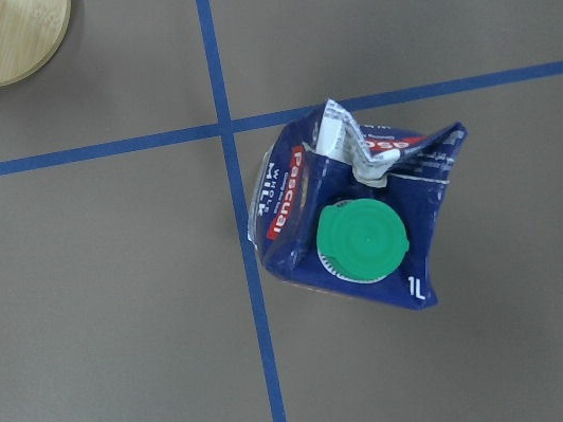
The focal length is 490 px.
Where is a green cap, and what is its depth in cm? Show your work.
Position in the image: (360, 240)
Endpoints: (316, 240), (407, 240)
Size in pixels = 407 - 316 = 91 px
Real size: about 3.6 cm
Depth = focal length * real size / size in pixels = 490 * 3.6 / 91 = 19.4 cm
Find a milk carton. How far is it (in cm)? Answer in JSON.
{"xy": [358, 213], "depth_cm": 18.9}
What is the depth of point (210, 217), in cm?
38.3
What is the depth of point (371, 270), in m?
0.189
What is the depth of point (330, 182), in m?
0.188
